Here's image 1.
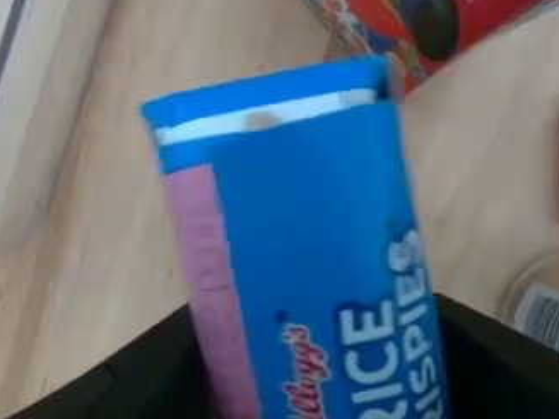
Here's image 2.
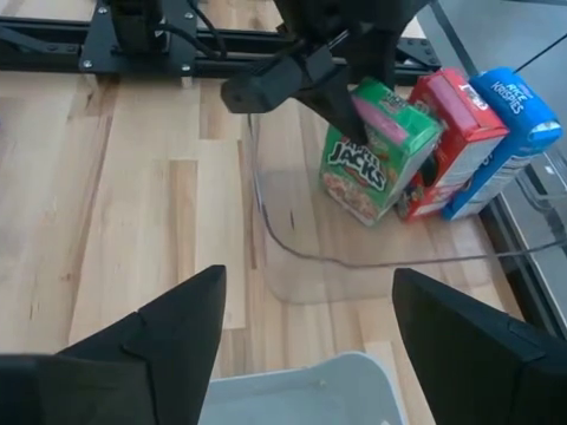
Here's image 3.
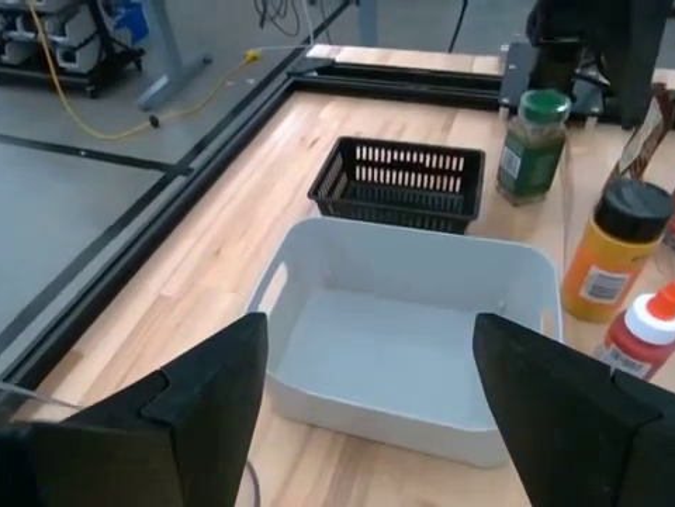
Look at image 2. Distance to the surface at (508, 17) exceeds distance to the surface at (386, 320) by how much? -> 205.6 cm
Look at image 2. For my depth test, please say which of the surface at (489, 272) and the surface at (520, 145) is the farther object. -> The surface at (489, 272)
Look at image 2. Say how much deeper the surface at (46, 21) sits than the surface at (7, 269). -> 14.6 cm
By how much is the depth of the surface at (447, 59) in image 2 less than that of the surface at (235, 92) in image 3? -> 56.4 cm
